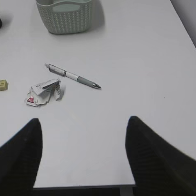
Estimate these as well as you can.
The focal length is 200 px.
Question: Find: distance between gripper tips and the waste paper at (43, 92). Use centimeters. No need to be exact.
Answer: 30

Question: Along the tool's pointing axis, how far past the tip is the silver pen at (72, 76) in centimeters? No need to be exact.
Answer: 31

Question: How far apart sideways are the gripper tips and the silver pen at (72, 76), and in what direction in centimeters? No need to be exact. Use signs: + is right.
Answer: -2

